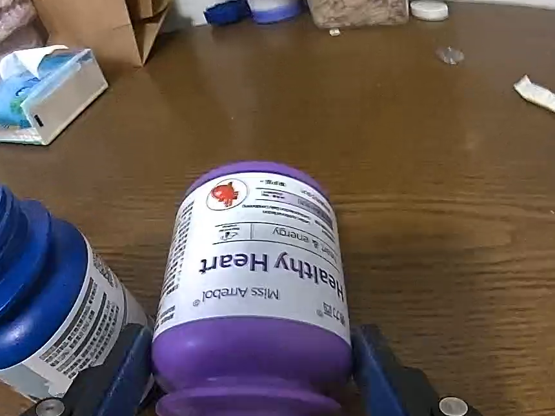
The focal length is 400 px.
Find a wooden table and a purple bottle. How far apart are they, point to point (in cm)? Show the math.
Wooden table: at (548, 305), depth ≈ 12.9 cm
Purple bottle: at (255, 305), depth ≈ 9.9 cm
Offset across the image ≈ 12.4 cm
Depth offset = 12.9 − 9.9 = 3.0 cm
Straight-line distance = √(offset across the image² + depth offset²) = √(12.4² + 3.0²) = 12.8 cm
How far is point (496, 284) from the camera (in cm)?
14.4
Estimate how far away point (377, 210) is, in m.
0.19
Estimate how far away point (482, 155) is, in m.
0.19
